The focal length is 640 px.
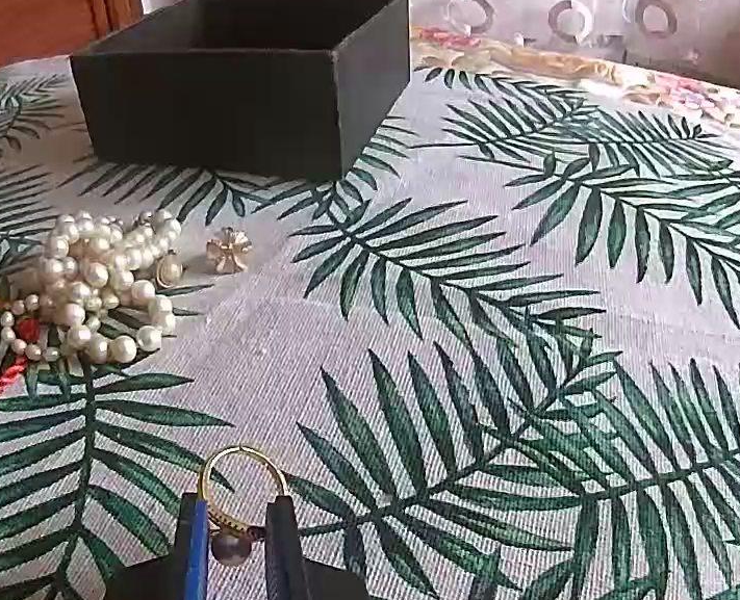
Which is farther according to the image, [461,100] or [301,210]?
[461,100]

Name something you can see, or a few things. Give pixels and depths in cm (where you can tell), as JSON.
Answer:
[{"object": "pearl necklace", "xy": [99, 285]}, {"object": "gold ring", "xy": [239, 477]}, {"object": "small gold flower earring", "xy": [230, 253], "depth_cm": 21.2}]

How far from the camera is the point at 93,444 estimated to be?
155 millimetres

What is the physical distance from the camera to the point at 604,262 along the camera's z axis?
22.1 cm

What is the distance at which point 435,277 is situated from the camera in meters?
0.209

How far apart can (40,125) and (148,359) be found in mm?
239

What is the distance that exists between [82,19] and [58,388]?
1340mm

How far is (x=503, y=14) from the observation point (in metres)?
1.927

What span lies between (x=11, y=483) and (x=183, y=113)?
17.2 cm

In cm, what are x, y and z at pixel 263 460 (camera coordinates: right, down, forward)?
(-2.5, 3.8, 14.8)

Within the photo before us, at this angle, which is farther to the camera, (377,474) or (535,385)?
(535,385)

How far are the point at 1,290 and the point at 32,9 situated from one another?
116.6 centimetres

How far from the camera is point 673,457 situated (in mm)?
155

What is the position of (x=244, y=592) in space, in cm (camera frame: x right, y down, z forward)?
(-2.5, 6.3, 12.5)

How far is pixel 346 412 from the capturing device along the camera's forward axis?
0.167 meters

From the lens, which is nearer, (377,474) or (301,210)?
(377,474)

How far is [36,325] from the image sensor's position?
186 mm

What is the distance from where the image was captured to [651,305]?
202 mm
